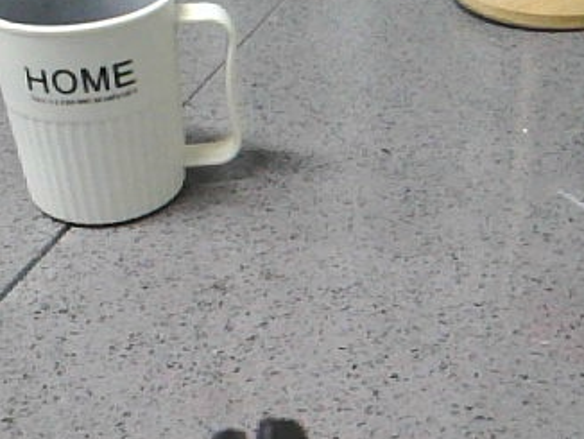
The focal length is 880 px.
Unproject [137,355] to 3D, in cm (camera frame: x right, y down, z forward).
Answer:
(-5.8, 5.1, 32.8)

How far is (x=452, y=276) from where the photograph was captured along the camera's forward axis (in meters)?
0.36

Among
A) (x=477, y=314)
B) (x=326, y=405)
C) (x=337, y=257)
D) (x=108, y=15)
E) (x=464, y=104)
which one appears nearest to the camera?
(x=326, y=405)

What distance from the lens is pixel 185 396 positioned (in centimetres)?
30.9

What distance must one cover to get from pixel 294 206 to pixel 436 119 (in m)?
0.11

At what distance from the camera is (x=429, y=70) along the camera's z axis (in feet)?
1.73

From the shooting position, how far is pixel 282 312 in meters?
0.35

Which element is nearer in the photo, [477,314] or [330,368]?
[330,368]

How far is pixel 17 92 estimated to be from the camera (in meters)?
0.37

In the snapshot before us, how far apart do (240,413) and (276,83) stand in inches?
10.35

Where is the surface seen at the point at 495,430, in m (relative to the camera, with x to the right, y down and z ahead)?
(0.067, 0.070, 0.295)

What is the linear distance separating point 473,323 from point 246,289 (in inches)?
3.58

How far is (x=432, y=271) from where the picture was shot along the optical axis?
0.37 meters

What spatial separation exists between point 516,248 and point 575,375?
7.7 cm

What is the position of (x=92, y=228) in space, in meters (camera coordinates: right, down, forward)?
(-0.091, 0.004, 0.399)

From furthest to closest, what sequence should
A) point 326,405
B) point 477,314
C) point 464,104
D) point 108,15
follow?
1. point 464,104
2. point 108,15
3. point 477,314
4. point 326,405

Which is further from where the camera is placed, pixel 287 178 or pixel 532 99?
pixel 532 99

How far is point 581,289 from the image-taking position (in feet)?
1.17

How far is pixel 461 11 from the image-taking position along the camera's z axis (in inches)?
23.68

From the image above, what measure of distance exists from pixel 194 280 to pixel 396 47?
25.6 centimetres

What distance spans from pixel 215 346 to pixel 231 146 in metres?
0.12

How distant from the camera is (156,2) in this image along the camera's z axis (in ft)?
1.19

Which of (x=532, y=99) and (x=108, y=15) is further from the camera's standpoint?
(x=532, y=99)
